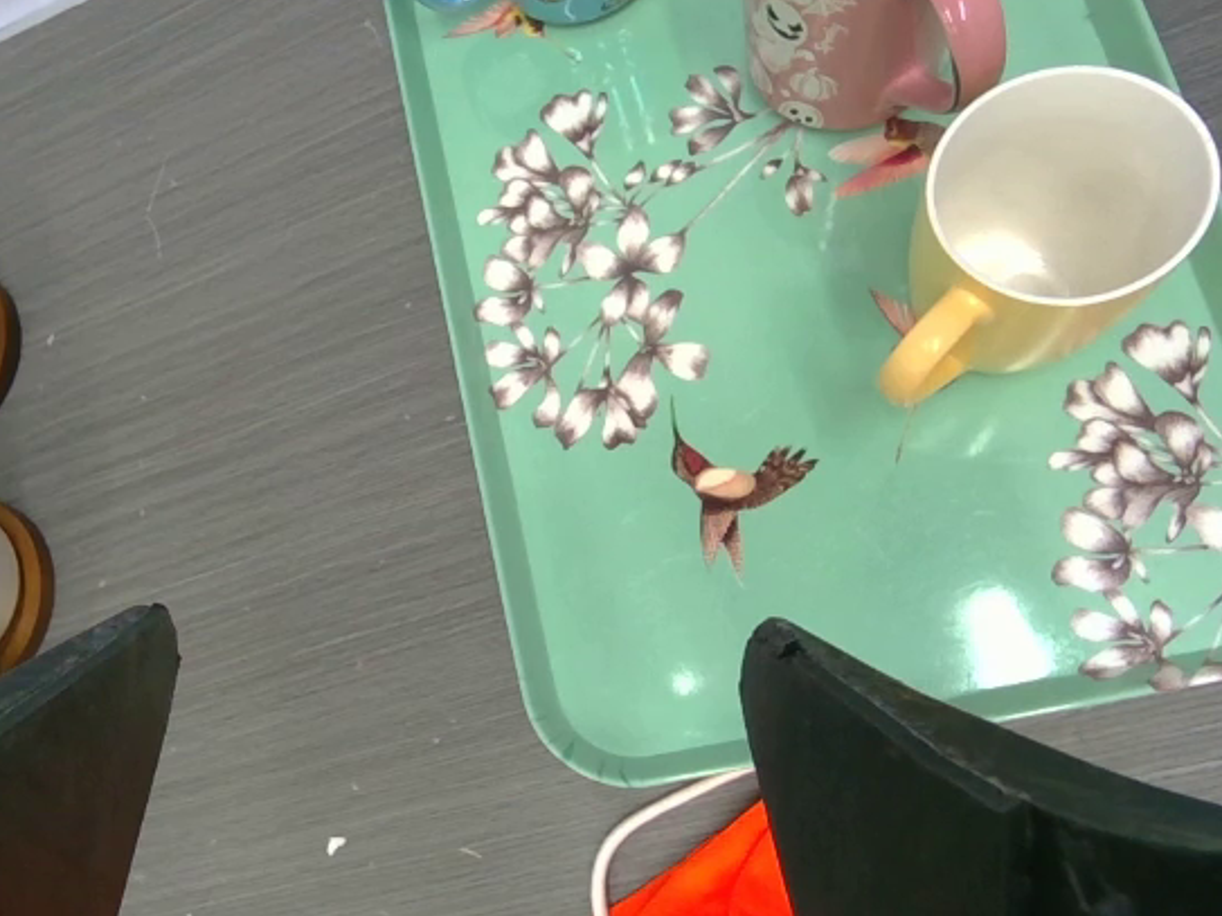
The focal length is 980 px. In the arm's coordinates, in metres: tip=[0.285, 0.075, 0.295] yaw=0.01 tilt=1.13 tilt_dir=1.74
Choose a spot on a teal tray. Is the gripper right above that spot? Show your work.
Teal tray: pixel (1090, 550)
Going straight down, the gripper lands at: (671, 705)
Offset right in the picture ≈ 0.162 m
Offset up in the picture ≈ 0.055 m
Picture right, in the arm's axes = (cos(yaw), sin(yaw)) = (cos(0.01), sin(0.01)) = (1.000, 0.010)
Picture up, in the arm's axes = (-sin(yaw), cos(yaw)) = (-0.010, 1.000)
Move = offset right * picture right + offset up * picture up = 0.162 * (1.000, 0.010) + 0.055 * (-0.010, 1.000) = (0.161, 0.057) m
New position = tip + move = (0.285, 0.075) + (0.161, 0.057) = (0.446, 0.132) m
Length of the move = sqrt(0.161^2 + 0.057^2) = 0.171 m
Lined up (within 0.02 m)? 0.171 >= 0.02, so no
